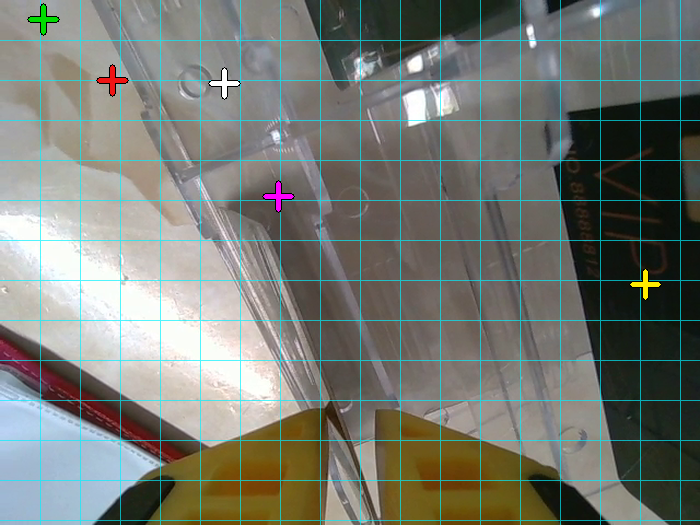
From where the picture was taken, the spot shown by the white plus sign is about 4.1 inches away.
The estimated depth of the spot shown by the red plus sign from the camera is 4.0 inches.
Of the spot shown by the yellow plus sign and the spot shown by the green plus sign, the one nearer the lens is the spot shown by the yellow plus sign.
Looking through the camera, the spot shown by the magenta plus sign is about 4.4 inches away.
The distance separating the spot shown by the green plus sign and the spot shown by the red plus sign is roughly 0.7 inches.
